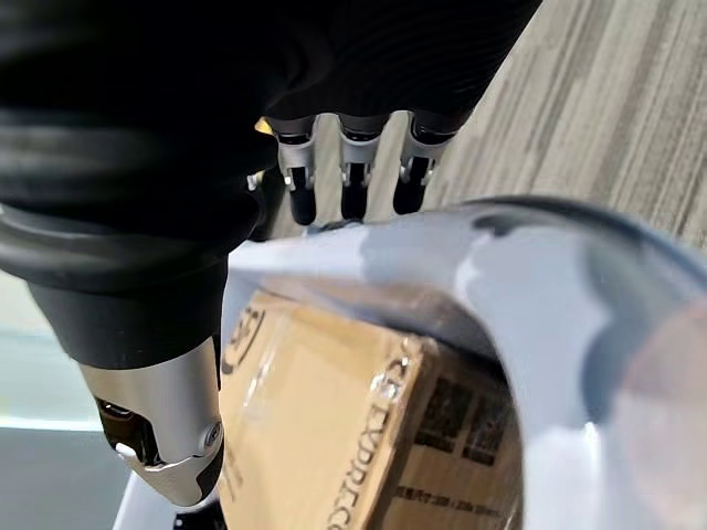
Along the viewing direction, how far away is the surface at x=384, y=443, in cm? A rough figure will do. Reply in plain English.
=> From the viewpoint of this photo, the surface at x=384, y=443 is 11 centimeters away.
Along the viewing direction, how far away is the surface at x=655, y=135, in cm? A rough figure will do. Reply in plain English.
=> From the viewpoint of this photo, the surface at x=655, y=135 is 42 centimeters away.
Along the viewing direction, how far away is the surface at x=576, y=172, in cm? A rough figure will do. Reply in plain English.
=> From the viewpoint of this photo, the surface at x=576, y=172 is 49 centimeters away.
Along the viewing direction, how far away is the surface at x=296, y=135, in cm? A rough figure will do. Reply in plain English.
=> From the viewpoint of this photo, the surface at x=296, y=135 is 14 centimeters away.
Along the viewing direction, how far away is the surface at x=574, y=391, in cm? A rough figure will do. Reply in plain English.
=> From the viewpoint of this photo, the surface at x=574, y=391 is 7 centimeters away.
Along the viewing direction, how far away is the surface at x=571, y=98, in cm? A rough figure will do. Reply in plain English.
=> From the viewpoint of this photo, the surface at x=571, y=98 is 52 centimeters away.
